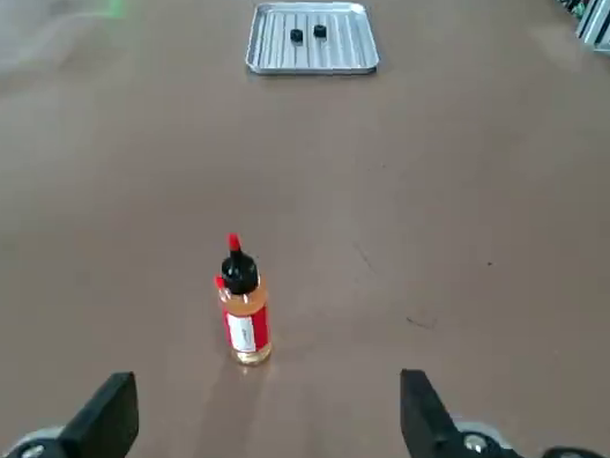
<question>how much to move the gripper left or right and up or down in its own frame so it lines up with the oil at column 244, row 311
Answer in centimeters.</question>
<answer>Move 2.7 centimeters left and 2.3 centimeters down.</answer>
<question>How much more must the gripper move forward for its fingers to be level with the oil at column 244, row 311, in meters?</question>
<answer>It's 0.134 meters.</answer>
